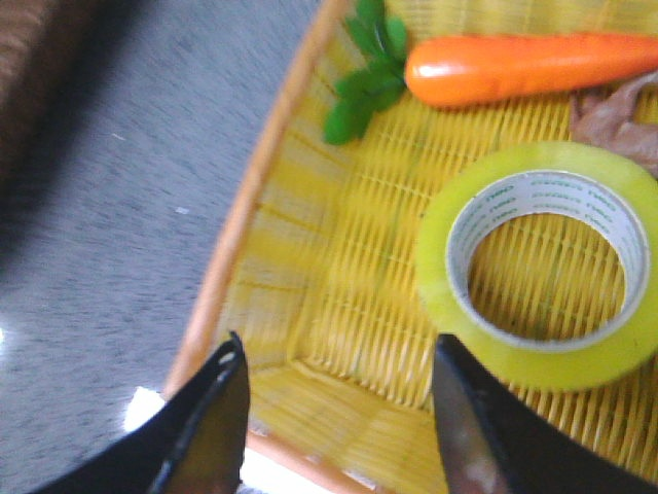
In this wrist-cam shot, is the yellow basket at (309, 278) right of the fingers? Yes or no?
no
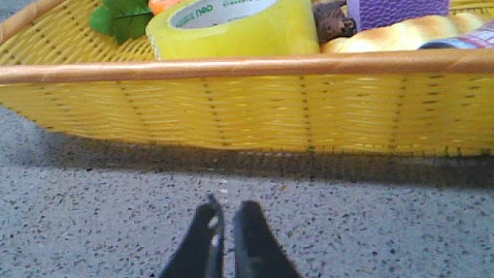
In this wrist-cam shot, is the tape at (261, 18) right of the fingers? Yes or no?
yes
